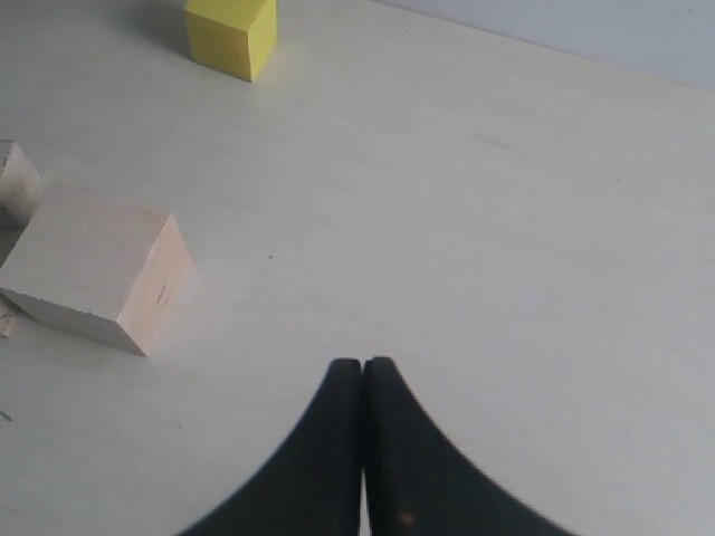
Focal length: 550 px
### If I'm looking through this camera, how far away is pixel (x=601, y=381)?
43.1 cm.

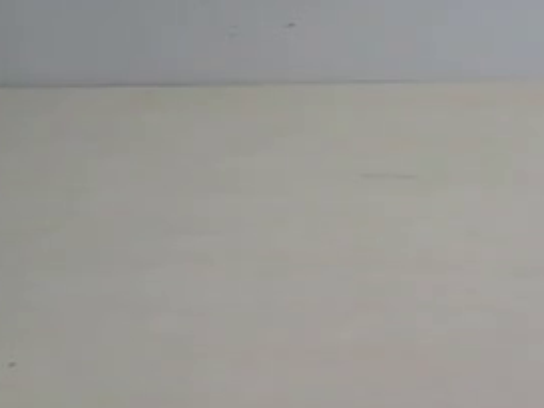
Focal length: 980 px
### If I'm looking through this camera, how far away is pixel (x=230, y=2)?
70.6 cm.

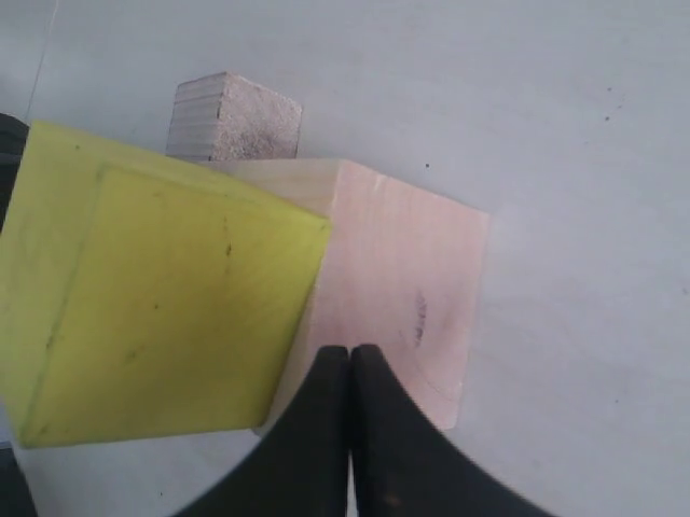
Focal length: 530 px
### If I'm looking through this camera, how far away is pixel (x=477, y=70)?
21.4 cm.

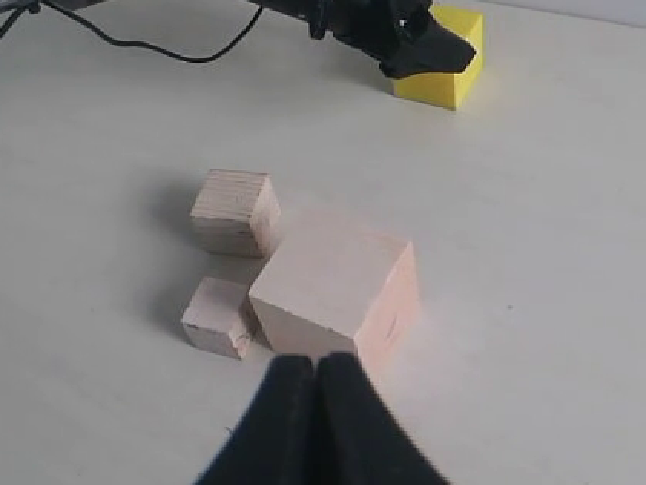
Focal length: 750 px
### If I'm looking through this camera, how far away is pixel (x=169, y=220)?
64.2 cm.

